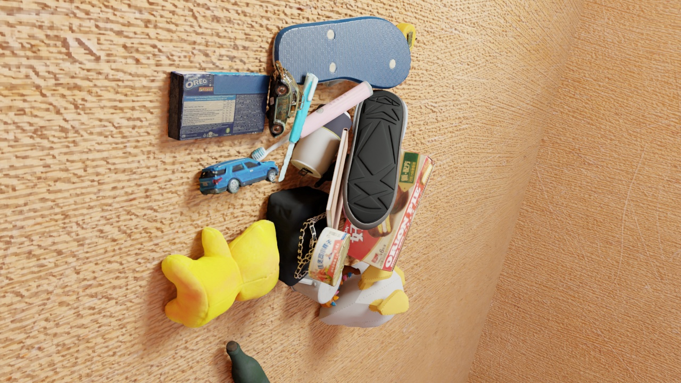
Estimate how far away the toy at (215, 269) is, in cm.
71.4
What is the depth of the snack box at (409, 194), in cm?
96.6
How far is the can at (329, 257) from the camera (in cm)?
76.5
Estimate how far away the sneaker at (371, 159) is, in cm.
87.8
